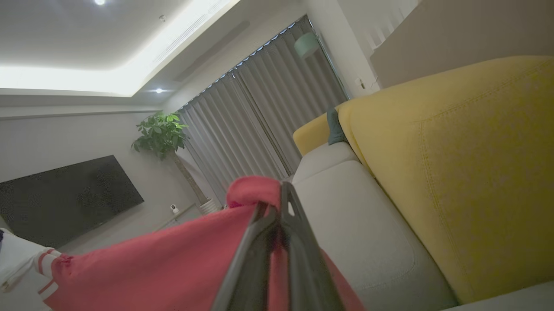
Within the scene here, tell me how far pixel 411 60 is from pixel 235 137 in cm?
332.8

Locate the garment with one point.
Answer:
[173, 267]

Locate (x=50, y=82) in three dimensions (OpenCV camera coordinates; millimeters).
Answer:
(-2492, -996, 2203)

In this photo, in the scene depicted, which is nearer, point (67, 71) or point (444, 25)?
point (444, 25)

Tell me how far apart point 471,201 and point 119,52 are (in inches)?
139.21

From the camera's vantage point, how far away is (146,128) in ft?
10.527

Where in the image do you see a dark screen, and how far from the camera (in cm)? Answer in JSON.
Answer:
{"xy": [64, 194], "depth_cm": 205.0}

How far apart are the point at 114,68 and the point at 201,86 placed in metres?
1.306

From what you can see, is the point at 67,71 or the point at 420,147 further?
the point at 67,71

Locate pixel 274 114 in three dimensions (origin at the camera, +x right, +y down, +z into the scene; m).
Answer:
(-0.055, -1.002, 3.666)

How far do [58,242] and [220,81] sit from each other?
121.09 inches

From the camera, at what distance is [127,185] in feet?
8.800

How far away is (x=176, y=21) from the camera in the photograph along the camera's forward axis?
2.617 metres

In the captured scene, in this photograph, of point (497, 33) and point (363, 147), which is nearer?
point (497, 33)

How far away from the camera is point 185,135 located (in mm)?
3347

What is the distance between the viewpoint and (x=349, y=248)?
24.15 inches

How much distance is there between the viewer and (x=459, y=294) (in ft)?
1.429

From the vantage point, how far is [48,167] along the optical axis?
2.078m

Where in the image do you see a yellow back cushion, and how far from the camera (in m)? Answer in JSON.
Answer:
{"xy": [454, 172], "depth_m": 0.342}

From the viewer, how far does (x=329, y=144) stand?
2.301 metres
